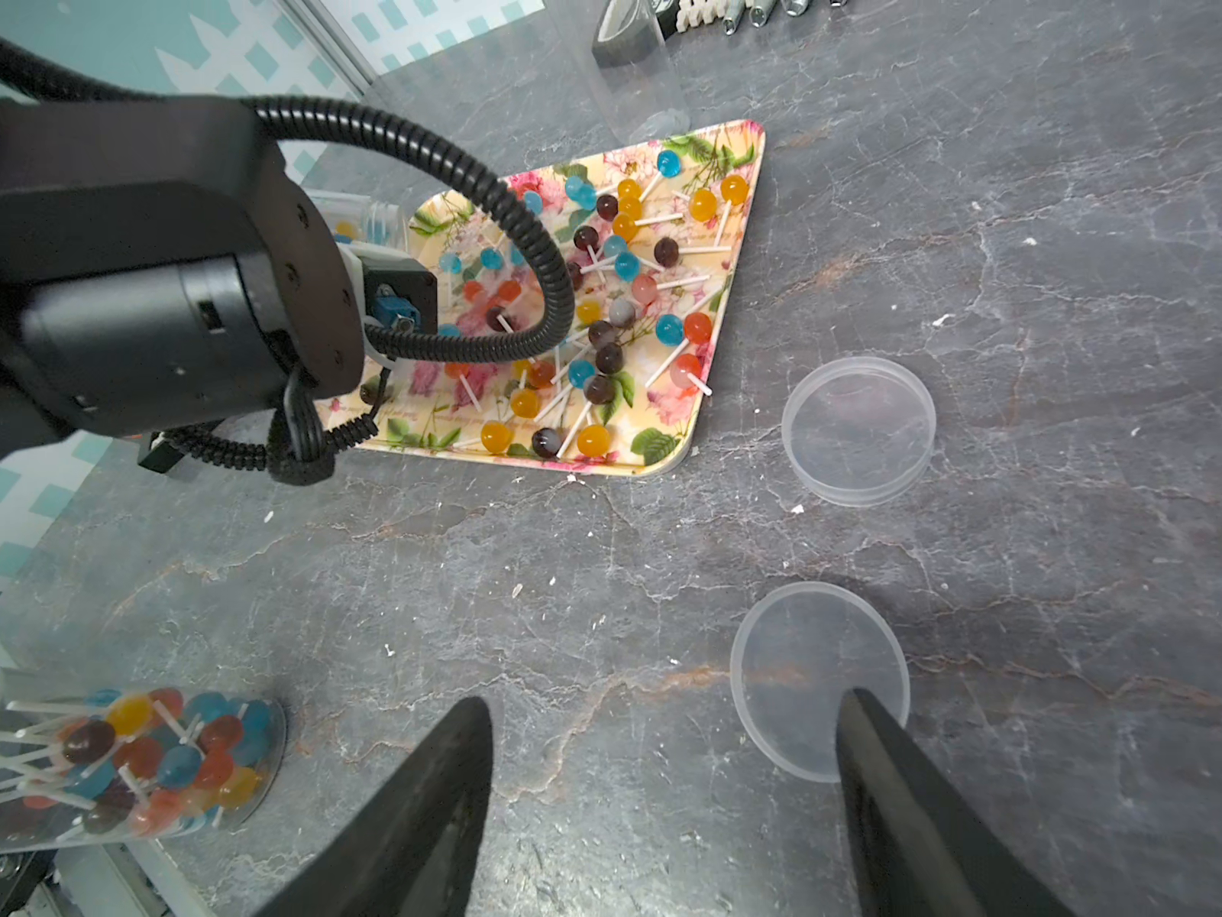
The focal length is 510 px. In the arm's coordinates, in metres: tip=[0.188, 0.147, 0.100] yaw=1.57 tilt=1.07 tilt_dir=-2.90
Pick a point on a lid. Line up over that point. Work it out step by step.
Lid: at (802, 675)
Spot straight below the gripper: (772, 760)
Error right in the picture ≈ 0.013 m
Error up in the picture ≈ 0.023 m
Picture right, in the arm's axes = (cos(yaw), sin(yaw)) = (cos(1.57), sin(1.57)) = (0.001, 1.000)
Picture up, in the arm's axes = (-sin(yaw), cos(yaw)) = (-1.000, 0.001)
Move = error right * picture right + error up * picture up = 0.013 * (0.001, 1.000) + 0.023 * (-1.000, 0.001) = (-0.023, 0.013) m
Goal = tip + move = (0.188, 0.147) + (-0.023, 0.013) = (0.165, 0.160) m
Length of the move = sqrt((-0.023)^2 + 0.013^2) = 0.026 m
Lined up before the move (within 0.02 m)? 0.026 >= 0.02, so no
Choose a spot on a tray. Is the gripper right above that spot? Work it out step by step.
Tray: at (431, 432)
Spot straight below the gripper: (772, 760)
Error right in the picture ≈ -0.187 m
Error up in the picture ≈ 0.161 m
Picture right, in the arm's axes = (cos(yaw), sin(yaw)) = (cos(1.57), sin(1.57)) = (0.001, 1.000)
Picture up, in the arm's axes = (-sin(yaw), cos(yaw)) = (-1.000, 0.001)
Move = error right * picture right + error up * picture up = -0.187 * (0.001, 1.000) + 0.161 * (-1.000, 0.001) = (-0.161, -0.187) m
Goal = tip + move = (0.188, 0.147) + (-0.161, -0.187) = (0.027, -0.040) m
Length of the move = sqrt((-0.161)^2 + (-0.187)^2) = 0.247 m
Lined up (within 0.02 m)? 0.247 >= 0.02, so no
